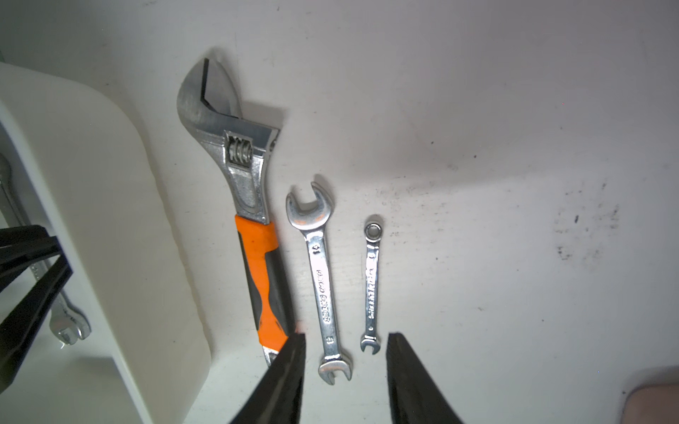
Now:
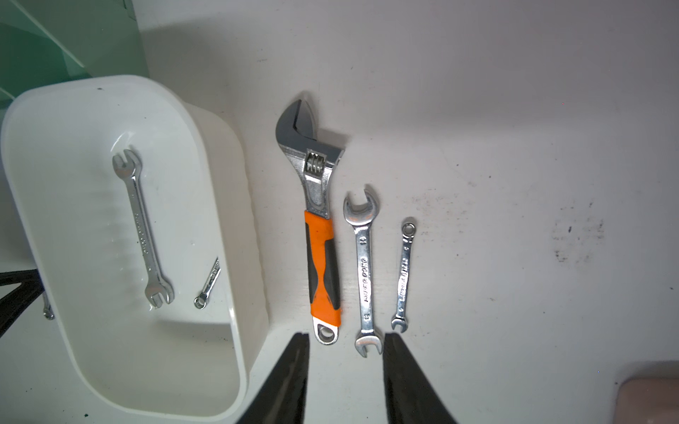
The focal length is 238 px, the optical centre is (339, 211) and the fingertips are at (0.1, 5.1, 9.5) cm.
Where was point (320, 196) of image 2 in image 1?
[253, 194]
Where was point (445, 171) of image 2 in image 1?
[417, 151]
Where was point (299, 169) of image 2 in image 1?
[220, 160]
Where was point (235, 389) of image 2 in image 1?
out of view
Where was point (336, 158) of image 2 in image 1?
[266, 142]
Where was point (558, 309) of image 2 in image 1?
[560, 315]
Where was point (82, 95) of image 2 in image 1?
out of view
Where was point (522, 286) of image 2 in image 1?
[516, 291]
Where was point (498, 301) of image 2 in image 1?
[488, 311]
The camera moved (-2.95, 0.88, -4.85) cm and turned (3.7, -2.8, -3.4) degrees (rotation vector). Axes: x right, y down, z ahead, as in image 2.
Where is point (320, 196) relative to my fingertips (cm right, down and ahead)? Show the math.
Match in image 1: (253, 194)
Lens distortion: small
Corrected for the turn = (253, 194) rotated by (-3.7, 2.8, 3.4) degrees = (267, 205)
Shift in x = 267 − 320 = -53 px
Pixels from centre = 267 − 339 = -72 px
Depth = (focal length × move right − pixels from centre × move ahead) ÷ shift = (238 × (-2.95) − (-72) × (-4.85)) ÷ (-53) = (-702.1 − 349.2) ÷ (-53) = -1051.3 ÷ (-53) = 19.8 cm
Right of the camera = (x − centre x) × depth ÷ focal length = (320 − 339) × 19.8 ÷ 238 = -1.6 cm
Down from the camera = (y − centre y) × depth ÷ focal length = (196 − 211) × 19.8 ÷ 238 = -1.2 cm
From the fingertips = (right, down, depth) − fingertips = (-1.6, -1.2, 19.8) − (0.1, 5.1, 9.5) = (-1.7, -6.3, 10.3) cm
Is that point where the fingertips would close? no
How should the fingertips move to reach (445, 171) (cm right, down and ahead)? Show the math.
Match in image 1: (417, 151)
Lens distortion: small
Corrected for the turn = (417, 151) rotated by (-3.7, 2.8, 3.4) degrees = (432, 171)
Shift in x = 432 − 445 = -13 px
Pixels from centre = 432 − 339 = 93 px
Depth = (focal length × move right − pixels from centre × move ahead) ÷ shift = (238 × (-2.95) − 93 × (-4.85)) ÷ (-13) = (-702.1 − (-451.05)) ÷ (-13) = -251.05 ÷ (-13) = 19.3 cm
Right of the camera ≈ 8.6 cm
Down from the camera ≈ -3.0 cm
From the fingertips = (right, down, depth) − fingertips = (8.6, -3.0, 19.3) − (0.1, 5.1, 9.5) = (8.5, -8.1, 9.8) cm
Is that point where the fingertips would close? no
